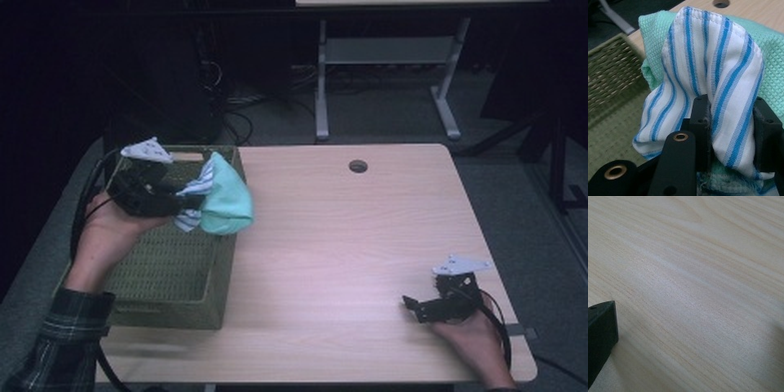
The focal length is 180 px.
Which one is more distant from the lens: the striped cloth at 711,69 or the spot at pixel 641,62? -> the spot at pixel 641,62
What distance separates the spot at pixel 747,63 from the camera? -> about 0.082 m
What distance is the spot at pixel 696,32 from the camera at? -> about 0.094 m
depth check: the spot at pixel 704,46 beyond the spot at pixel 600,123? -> no
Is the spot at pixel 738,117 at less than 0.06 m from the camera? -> no
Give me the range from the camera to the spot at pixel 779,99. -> about 0.096 m
